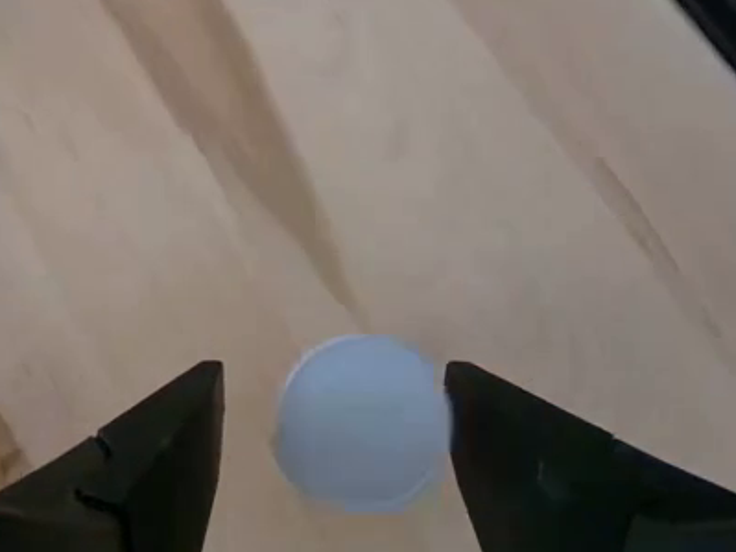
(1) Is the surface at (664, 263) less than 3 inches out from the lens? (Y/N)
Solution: N
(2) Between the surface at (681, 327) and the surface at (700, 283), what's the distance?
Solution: 0.5 inches
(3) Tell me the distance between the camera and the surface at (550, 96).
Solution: 6.7 inches
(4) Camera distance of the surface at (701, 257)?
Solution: 6.6 inches
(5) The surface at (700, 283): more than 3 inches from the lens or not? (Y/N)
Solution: Y
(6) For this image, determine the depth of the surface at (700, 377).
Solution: 6.4 inches
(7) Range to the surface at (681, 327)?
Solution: 6.5 inches
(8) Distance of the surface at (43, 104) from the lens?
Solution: 6.1 inches
